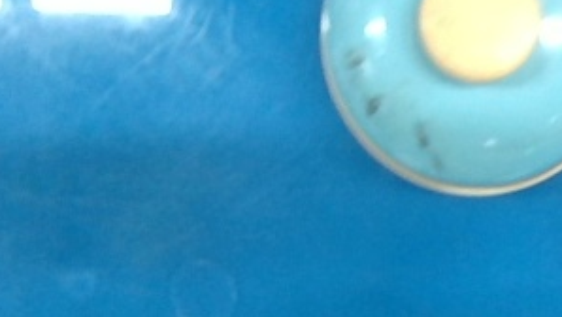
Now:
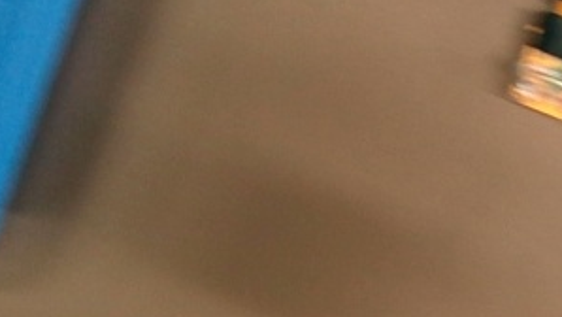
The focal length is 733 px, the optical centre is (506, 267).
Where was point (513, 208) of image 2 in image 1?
out of view
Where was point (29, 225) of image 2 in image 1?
out of view
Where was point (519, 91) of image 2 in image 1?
out of view
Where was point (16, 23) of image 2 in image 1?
out of view
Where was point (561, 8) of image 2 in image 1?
out of view
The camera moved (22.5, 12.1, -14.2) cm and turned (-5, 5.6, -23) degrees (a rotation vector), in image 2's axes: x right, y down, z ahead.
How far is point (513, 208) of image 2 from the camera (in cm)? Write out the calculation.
Match in image 1: out of view, so can't triangulate
Estimated depth ≈ 35.1 cm
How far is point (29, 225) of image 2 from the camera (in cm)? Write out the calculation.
Match in image 1: out of view, so can't triangulate
Estimated depth ≈ 35.1 cm
